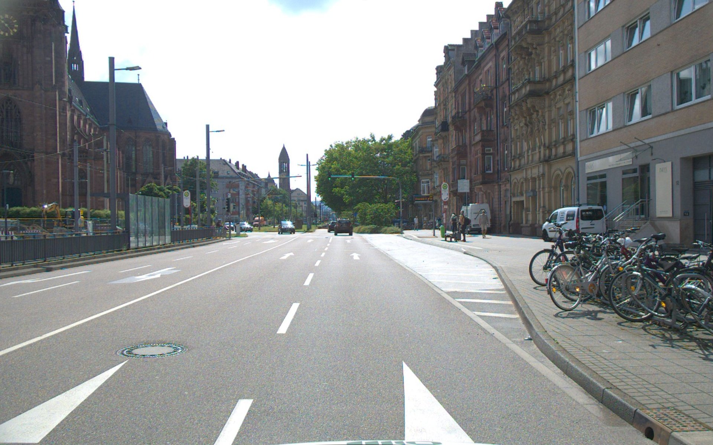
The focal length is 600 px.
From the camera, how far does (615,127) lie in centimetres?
3020

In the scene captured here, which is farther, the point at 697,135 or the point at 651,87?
the point at 651,87

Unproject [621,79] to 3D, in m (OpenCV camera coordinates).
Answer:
(12.75, -6.53, 29.56)

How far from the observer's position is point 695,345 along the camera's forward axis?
674 cm

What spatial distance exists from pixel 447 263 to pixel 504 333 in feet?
39.0

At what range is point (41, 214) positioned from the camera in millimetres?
79376

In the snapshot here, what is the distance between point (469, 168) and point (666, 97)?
122ft

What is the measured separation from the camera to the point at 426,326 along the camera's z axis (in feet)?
28.3

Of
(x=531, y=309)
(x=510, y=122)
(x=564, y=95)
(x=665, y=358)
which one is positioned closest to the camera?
(x=665, y=358)

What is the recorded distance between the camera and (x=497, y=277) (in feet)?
48.1

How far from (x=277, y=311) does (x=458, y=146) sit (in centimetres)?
5558

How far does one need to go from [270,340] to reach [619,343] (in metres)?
4.16

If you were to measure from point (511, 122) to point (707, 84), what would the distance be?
2425 cm

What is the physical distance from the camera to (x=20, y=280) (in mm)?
16778

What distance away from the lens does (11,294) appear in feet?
43.2

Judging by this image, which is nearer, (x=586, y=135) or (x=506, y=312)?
(x=506, y=312)

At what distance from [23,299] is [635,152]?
1026 inches

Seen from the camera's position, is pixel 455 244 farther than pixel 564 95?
No

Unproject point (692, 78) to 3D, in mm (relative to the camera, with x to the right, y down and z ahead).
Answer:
(13085, -5291, 23750)

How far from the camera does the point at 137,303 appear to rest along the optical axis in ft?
35.6

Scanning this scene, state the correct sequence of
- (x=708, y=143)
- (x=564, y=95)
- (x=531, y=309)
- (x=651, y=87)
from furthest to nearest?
(x=564, y=95) > (x=651, y=87) > (x=708, y=143) > (x=531, y=309)

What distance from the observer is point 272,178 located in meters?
58.1

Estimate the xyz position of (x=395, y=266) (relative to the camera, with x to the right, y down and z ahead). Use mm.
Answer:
(1089, 1482, 19572)
